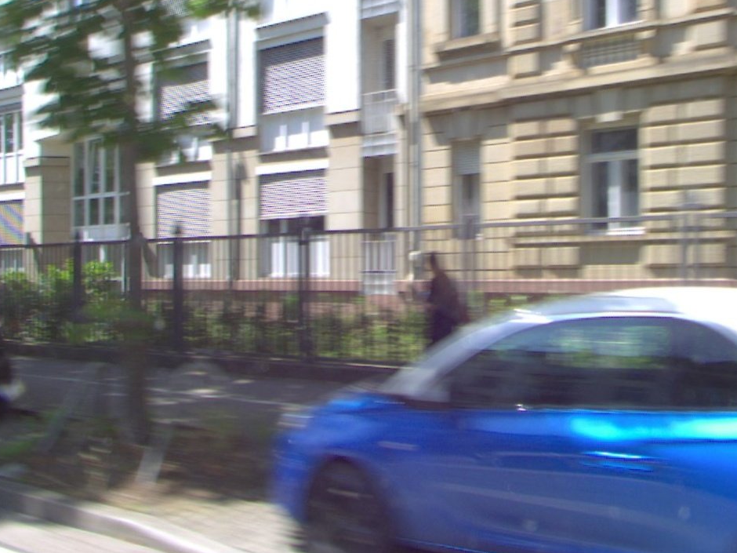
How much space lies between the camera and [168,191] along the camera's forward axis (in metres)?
21.0

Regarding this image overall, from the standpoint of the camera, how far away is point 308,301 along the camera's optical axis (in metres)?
10.6

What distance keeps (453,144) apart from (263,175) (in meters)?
5.27

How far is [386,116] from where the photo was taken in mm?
16949

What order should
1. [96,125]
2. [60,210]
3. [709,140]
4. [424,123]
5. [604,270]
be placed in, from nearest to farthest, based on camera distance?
[96,125]
[709,140]
[604,270]
[424,123]
[60,210]

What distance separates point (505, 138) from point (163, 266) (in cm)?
1048

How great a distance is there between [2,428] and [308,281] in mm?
4130

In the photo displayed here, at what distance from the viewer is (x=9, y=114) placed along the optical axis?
2559cm

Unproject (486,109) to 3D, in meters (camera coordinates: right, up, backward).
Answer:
(2.41, 3.25, -15.54)

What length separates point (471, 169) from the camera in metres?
15.9

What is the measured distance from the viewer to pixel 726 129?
1278 cm

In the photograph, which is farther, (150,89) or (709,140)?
(709,140)

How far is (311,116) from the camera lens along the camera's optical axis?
60.1 ft

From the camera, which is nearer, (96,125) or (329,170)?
(96,125)

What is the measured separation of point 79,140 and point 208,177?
14.1 m

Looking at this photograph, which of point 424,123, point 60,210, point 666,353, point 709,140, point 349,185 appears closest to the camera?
point 666,353

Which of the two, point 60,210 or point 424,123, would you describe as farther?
point 60,210

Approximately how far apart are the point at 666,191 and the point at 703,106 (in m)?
1.48

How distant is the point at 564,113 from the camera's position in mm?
14355

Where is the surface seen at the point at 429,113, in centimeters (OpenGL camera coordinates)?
(130, 331, -1619)

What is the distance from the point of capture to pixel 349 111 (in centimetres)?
1740

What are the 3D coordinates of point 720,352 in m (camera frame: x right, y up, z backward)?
(1.51, -0.31, -3.23)

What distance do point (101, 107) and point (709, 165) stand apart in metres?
10.4
